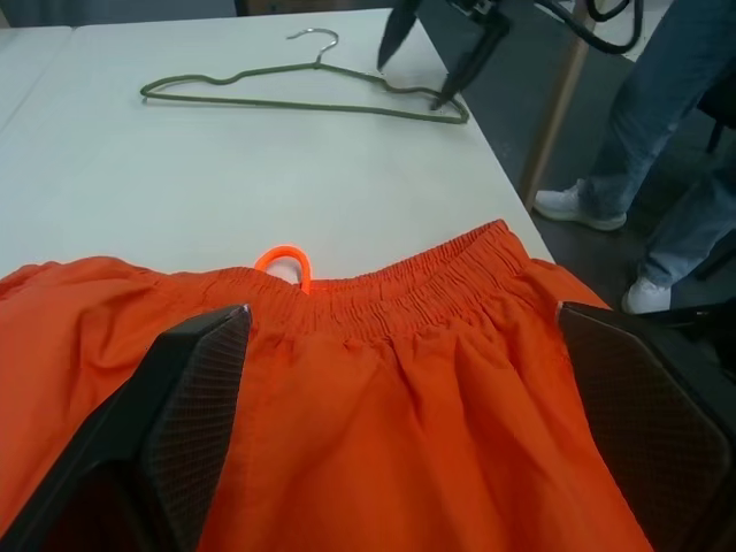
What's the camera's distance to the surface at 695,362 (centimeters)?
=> The depth is 6.8 centimeters.
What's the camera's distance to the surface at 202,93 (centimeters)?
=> The depth is 40.0 centimeters.
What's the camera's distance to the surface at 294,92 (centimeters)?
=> The depth is 39.7 centimeters.
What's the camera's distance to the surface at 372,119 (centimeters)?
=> The depth is 36.8 centimeters.
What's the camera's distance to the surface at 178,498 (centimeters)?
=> The depth is 6.4 centimeters.
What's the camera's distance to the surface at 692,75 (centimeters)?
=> The depth is 86.8 centimeters.
